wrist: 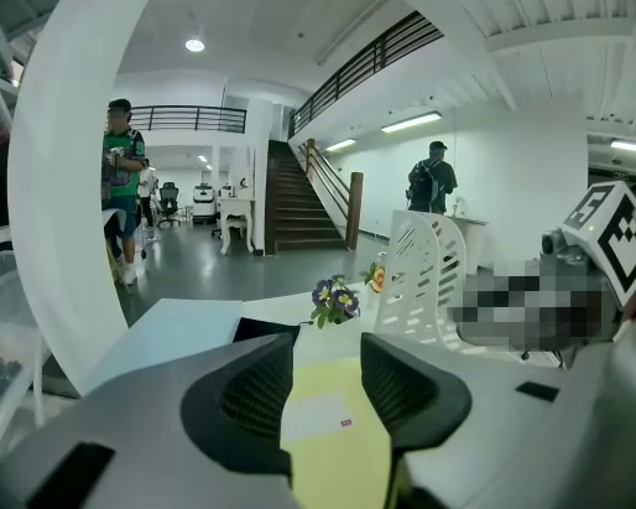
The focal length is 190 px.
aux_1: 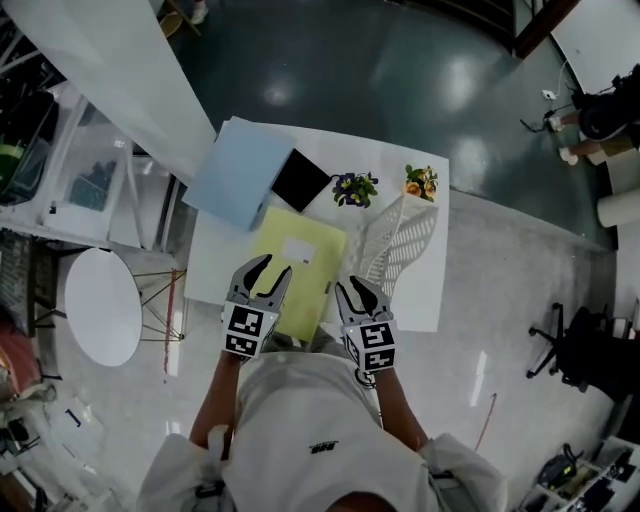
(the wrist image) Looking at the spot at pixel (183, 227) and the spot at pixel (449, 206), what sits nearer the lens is the spot at pixel (449, 206).
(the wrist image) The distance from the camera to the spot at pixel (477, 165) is 2.07 m.
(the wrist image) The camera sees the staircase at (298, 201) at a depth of 3.55 m.
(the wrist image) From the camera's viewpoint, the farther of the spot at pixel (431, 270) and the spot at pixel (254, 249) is the spot at pixel (254, 249).
